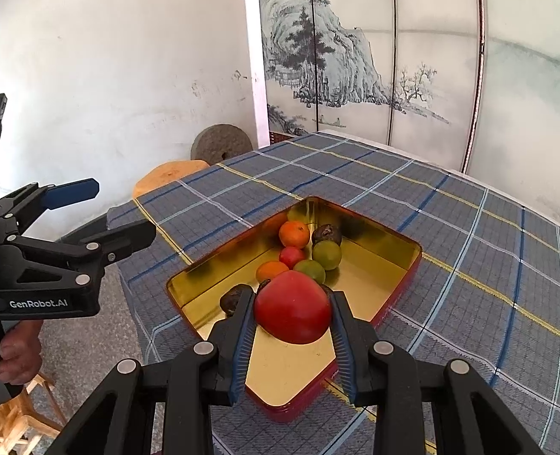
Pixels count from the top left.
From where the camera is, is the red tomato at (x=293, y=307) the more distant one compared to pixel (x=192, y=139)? No
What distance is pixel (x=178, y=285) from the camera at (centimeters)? About 26.2 cm.
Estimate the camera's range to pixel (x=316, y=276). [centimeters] Close to 27.3 cm.
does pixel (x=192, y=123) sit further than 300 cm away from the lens No
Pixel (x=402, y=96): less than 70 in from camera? Yes
